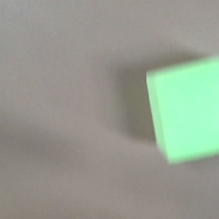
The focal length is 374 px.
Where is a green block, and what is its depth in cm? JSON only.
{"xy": [199, 107], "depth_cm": 24.7}
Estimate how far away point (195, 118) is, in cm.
24.8
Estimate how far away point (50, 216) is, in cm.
31.0
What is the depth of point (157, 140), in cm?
30.1
